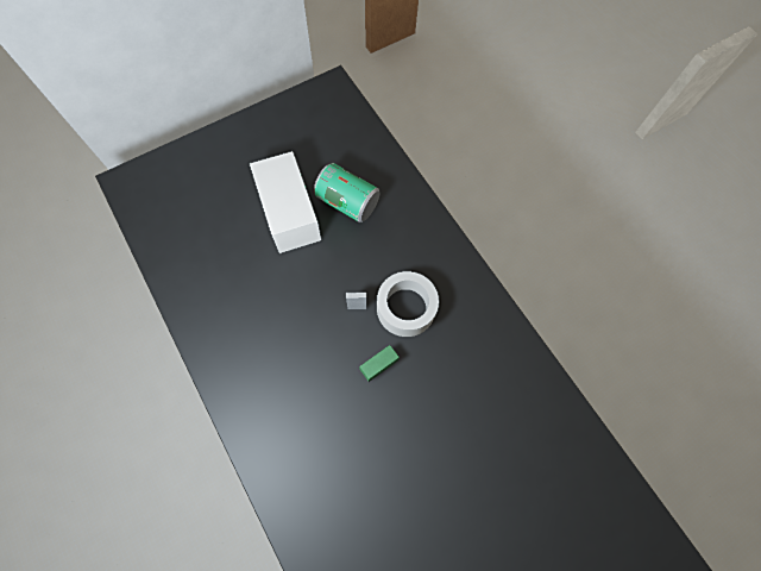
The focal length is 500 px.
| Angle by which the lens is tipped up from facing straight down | 21 degrees |
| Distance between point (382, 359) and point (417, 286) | 6 in |
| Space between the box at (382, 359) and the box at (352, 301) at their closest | 3 in |
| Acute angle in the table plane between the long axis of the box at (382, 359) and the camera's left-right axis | 36 degrees |
